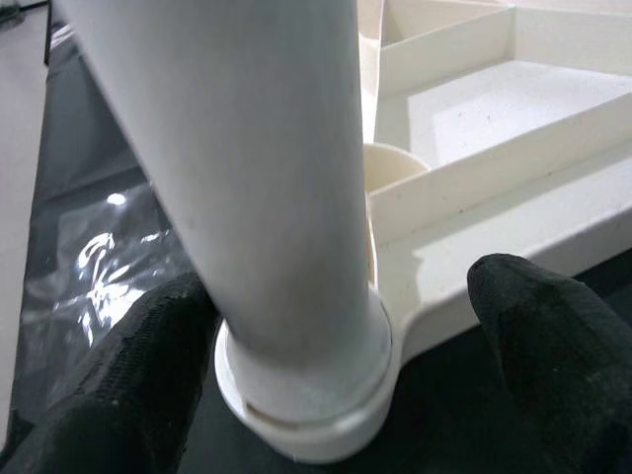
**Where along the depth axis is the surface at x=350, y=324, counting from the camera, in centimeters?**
Approx. 8.4cm.

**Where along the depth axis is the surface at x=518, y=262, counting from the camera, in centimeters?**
Approx. 8.9cm.

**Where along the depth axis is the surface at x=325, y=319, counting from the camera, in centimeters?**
Approx. 7.8cm.

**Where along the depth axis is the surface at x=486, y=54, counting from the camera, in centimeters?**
Approx. 28.9cm.

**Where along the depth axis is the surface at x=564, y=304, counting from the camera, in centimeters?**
Approx. 6.9cm.

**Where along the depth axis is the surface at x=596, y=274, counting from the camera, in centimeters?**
Approx. 18.0cm.

